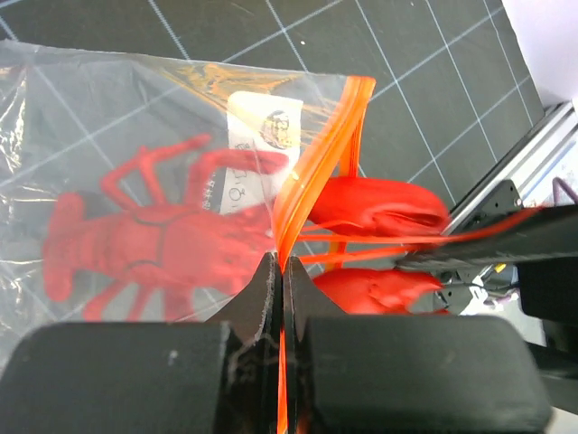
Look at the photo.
Using depth, how far is the spot at pixel <438, 35> from the spot at pixel <399, 308> in m?

0.412 meters.

Of the spot at pixel <452, 44> and the spot at pixel <56, 281>, which sits deeper in the scene?

The spot at pixel <452, 44>.

Depth reading at the spot at pixel <438, 35> in m?

0.449 meters.

